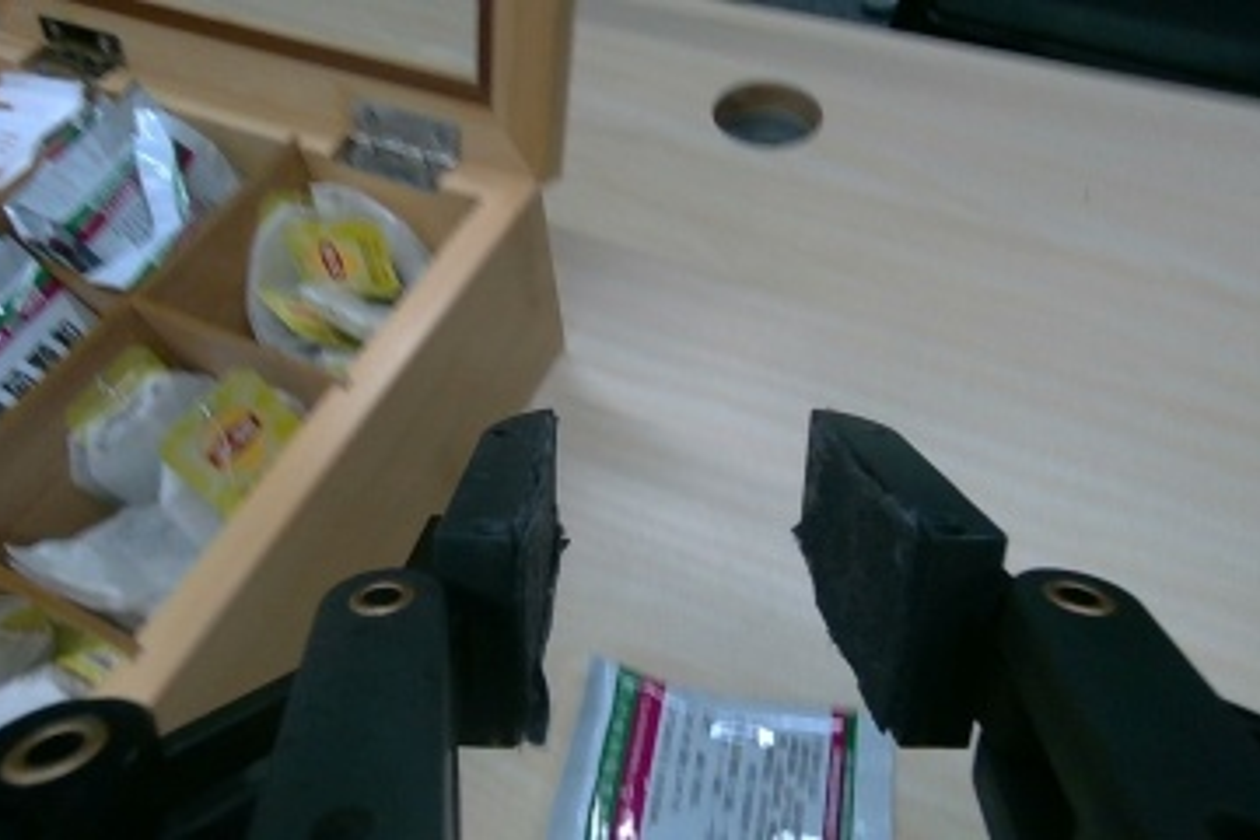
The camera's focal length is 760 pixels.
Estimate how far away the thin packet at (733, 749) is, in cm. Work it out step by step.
Actual size ≈ 8.4 cm
Edge pixels: (572, 749), (890, 749)
Apparent size = 890 − 572 = 318 px
Distance from the camera = focal length × actual size / apparent size = 760 × 8.4 / 318 = 20.1 cm
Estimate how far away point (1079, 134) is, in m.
0.33
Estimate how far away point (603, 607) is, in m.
0.22
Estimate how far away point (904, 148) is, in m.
0.33
